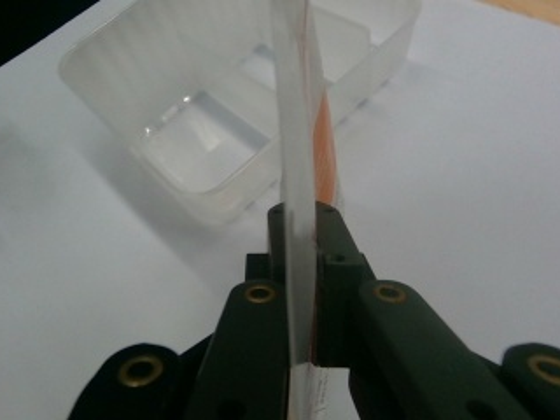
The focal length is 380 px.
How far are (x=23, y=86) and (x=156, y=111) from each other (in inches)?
7.68

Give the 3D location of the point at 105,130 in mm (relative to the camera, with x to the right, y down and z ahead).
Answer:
(-160, -73, 341)

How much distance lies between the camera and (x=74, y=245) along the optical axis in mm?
286

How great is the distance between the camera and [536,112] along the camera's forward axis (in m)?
0.273

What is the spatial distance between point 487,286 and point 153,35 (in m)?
0.287

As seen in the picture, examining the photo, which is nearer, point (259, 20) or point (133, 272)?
point (133, 272)

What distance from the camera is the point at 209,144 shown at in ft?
1.017

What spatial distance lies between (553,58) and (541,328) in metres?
0.208

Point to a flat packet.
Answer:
(300, 175)

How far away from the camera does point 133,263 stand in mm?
270

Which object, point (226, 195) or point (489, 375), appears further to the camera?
point (226, 195)

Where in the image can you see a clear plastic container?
(203, 132)

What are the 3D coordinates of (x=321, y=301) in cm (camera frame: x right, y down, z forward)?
(0.8, 1.8, 7.6)

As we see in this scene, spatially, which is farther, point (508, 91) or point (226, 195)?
point (508, 91)

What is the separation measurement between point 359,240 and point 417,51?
180 millimetres

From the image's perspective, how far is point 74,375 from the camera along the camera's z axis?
0.238 m

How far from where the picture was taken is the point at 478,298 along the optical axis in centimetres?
22.1

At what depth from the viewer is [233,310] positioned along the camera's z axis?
0.225 feet

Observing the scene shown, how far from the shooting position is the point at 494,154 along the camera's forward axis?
26.3 centimetres

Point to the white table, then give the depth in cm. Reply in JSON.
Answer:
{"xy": [511, 175], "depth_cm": 25.4}
